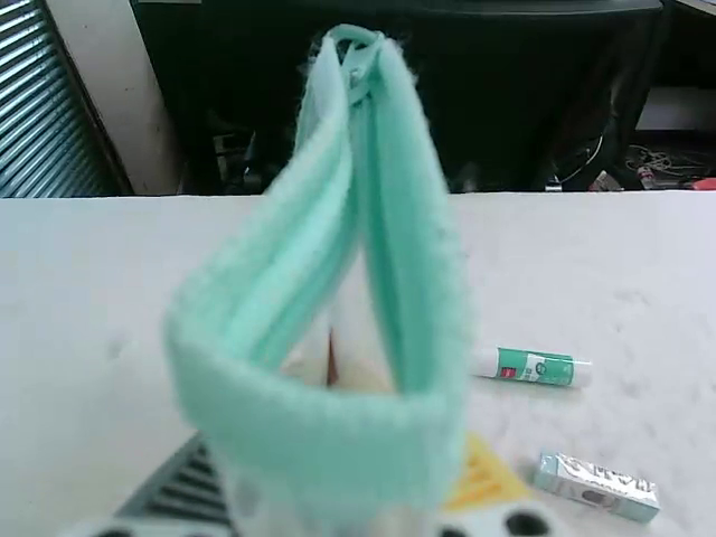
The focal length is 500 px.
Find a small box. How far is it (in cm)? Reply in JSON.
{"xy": [622, 495], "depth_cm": 26.3}
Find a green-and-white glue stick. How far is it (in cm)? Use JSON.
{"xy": [510, 364], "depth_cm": 32.9}
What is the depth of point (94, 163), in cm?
118.0
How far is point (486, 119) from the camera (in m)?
0.55
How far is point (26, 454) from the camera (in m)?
0.29
